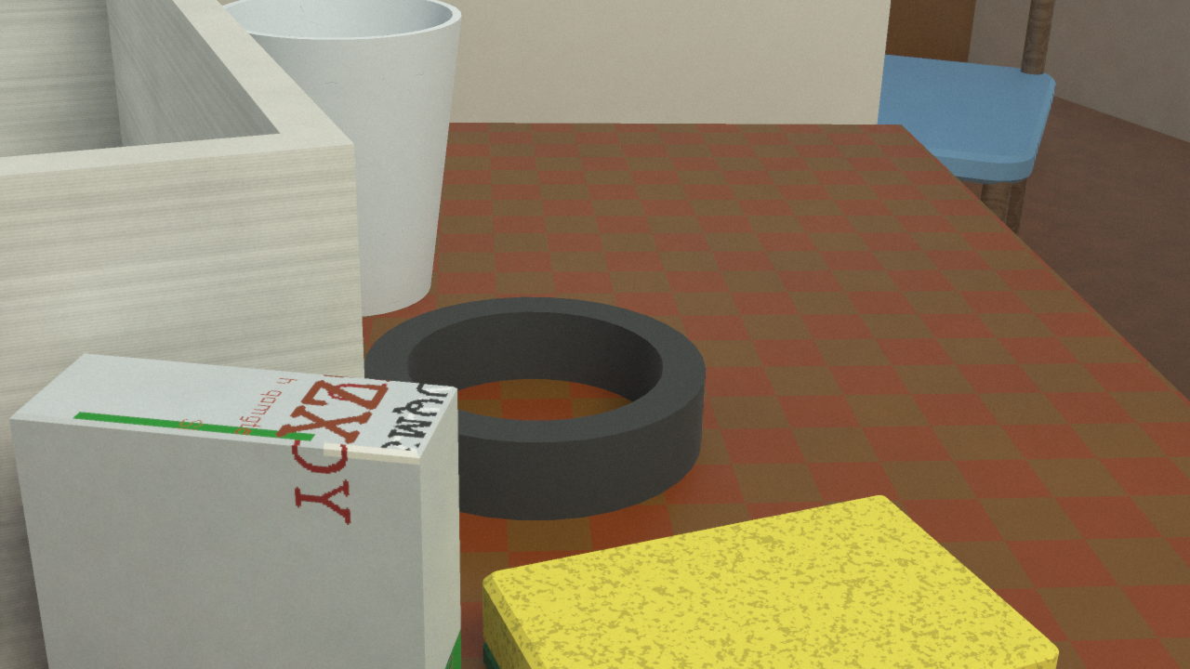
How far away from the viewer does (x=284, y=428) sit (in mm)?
247

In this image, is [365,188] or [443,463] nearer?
[443,463]

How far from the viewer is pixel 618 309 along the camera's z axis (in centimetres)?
45.5

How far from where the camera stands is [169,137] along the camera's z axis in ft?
1.540

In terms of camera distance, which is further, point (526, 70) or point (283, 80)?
point (526, 70)

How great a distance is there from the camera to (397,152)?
0.480 metres

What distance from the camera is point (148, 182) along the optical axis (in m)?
0.270

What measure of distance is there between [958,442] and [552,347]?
0.131 metres

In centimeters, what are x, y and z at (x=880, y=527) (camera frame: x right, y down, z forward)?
(6.8, 4.6, 33.7)

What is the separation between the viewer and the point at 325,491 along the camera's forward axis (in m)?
0.245

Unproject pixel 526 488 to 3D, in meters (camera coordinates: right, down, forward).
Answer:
(-0.018, 0.041, 0.377)

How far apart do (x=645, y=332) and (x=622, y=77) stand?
419mm

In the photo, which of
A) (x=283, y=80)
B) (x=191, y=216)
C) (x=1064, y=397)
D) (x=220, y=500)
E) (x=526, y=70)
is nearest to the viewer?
(x=220, y=500)

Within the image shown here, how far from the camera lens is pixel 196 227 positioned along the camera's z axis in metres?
0.277

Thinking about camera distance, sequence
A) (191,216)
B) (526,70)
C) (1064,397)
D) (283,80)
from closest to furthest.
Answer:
(191,216) < (283,80) < (1064,397) < (526,70)

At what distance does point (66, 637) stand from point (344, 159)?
0.107 m

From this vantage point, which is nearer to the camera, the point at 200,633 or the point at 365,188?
the point at 200,633

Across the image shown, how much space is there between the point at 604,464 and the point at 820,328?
0.155 m

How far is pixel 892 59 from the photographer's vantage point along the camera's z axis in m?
1.764

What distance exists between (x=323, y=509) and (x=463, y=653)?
9.2 centimetres

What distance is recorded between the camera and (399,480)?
24.2 centimetres

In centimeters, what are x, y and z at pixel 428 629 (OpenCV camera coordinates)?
(-3.1, 5.4, 25.7)

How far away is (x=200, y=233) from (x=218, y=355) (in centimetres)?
2.7
